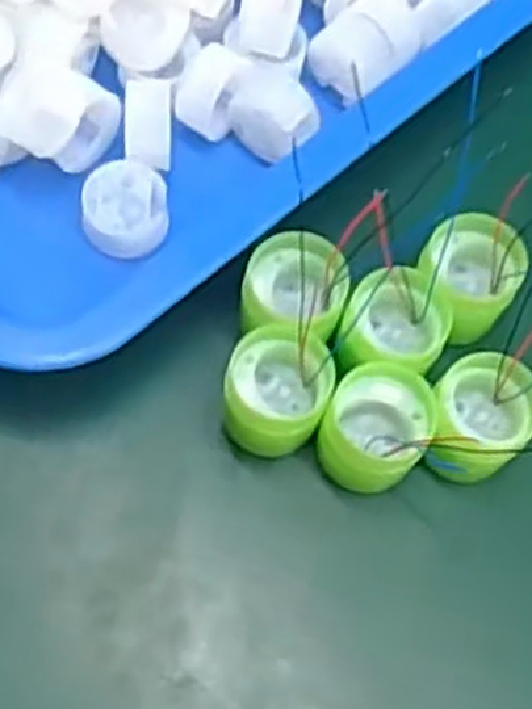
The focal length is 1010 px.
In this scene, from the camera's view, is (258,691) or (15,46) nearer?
(258,691)

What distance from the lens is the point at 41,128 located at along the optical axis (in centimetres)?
30.2

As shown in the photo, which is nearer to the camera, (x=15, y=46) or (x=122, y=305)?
(x=122, y=305)

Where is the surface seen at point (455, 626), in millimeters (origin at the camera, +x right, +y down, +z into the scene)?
(53, 77, 280)

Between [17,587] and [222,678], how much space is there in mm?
63

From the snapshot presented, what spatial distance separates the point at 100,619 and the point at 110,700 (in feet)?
0.075

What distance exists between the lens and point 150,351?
0.300m

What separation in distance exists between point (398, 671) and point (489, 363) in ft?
0.292

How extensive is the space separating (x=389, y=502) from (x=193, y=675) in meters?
0.076

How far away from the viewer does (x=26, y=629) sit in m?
0.272

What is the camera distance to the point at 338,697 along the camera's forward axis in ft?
0.878

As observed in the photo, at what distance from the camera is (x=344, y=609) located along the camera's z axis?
278 mm

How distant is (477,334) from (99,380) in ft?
0.379

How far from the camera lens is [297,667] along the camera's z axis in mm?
271

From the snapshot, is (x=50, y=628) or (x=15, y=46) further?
(x=15, y=46)

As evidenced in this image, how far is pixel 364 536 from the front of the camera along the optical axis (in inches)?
11.35

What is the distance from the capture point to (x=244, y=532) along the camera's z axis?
286mm

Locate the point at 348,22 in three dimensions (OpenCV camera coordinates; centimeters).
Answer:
(2.6, -10.6, 34.0)

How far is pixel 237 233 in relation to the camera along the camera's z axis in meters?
0.294

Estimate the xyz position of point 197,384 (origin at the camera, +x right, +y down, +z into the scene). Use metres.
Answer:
(-0.020, 0.009, 0.300)
